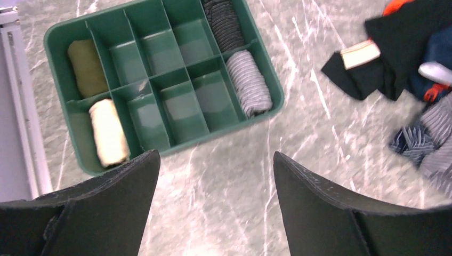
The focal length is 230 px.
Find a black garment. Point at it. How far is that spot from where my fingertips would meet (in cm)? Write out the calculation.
Where the fingertips would meet: at (215, 156), depth ≈ 14.9 cm
Black garment: at (401, 31), depth ≈ 41.7 cm
Forward = object depth - fingertip depth = 41.7 - 14.9 = 26.8 cm
Right of the fingertips ≈ 32.8 cm
Down from the fingertips ≈ -19.7 cm
Distance = sqrt(forward^2 + right^2 + down^2) = sqrt(26.8^2 + 32.8^2 + (-19.7)^2) = 46.7 cm
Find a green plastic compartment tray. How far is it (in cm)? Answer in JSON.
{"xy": [171, 93], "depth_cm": 41.6}
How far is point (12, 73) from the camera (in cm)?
42.0
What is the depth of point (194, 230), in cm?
38.8
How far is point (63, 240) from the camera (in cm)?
6.2
